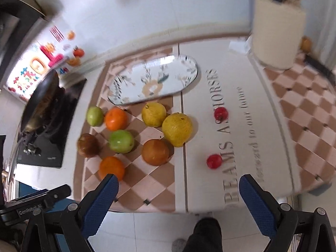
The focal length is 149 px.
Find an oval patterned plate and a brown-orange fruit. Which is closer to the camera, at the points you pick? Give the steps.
Oval patterned plate: at (153, 80), depth ~ 41.5 cm
Brown-orange fruit: at (155, 152), depth ~ 28.0 cm
Comparison: 28.0 < 41.5
Answer: brown-orange fruit
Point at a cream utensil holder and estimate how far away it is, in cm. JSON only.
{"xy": [279, 35], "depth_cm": 24.7}
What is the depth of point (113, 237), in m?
0.94
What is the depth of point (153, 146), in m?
0.28
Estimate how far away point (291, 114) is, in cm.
28.7
